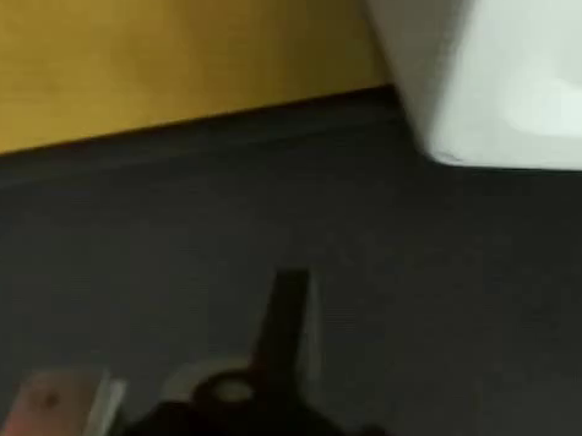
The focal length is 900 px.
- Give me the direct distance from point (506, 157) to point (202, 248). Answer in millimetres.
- 250 millimetres.
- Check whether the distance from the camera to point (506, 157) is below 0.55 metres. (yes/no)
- Yes.
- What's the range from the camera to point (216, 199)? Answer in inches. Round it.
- 23 inches.
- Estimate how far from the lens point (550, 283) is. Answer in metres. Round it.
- 0.57 metres.
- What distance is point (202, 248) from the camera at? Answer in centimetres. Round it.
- 57 centimetres.
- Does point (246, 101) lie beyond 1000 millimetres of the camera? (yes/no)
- No.
